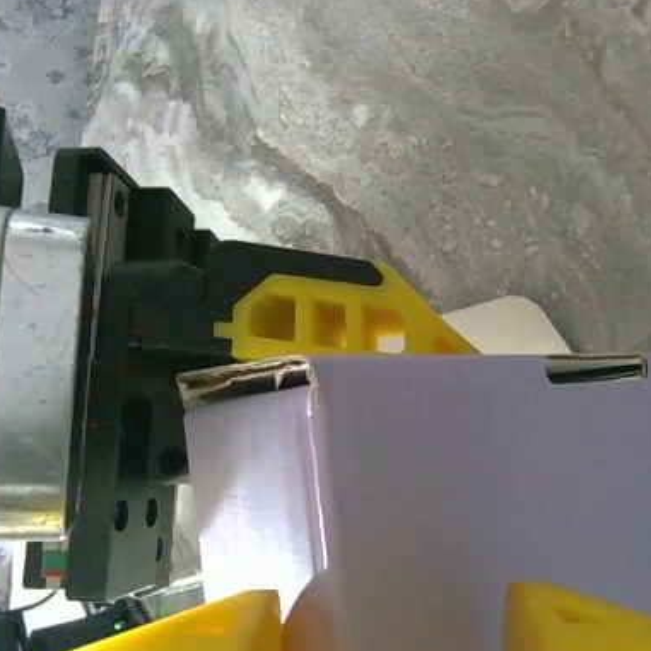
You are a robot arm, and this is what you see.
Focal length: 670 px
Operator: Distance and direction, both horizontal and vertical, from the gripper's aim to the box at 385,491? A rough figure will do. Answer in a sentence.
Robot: Aligning the claw with the box at 385,491 in the gripper's own frame takes 2mm to the left and 12mm up.
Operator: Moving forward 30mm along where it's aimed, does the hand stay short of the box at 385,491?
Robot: No.
